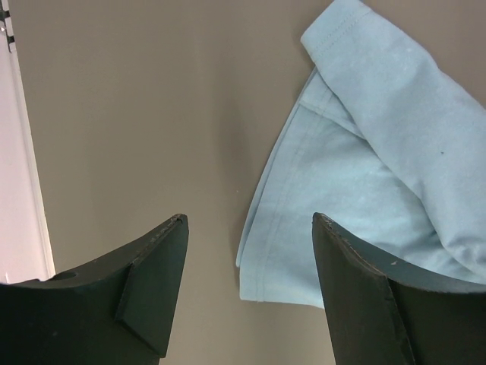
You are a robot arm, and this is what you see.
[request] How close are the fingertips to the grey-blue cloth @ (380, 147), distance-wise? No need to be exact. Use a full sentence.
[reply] Measured from the fingertips, the grey-blue cloth is 14 cm away.
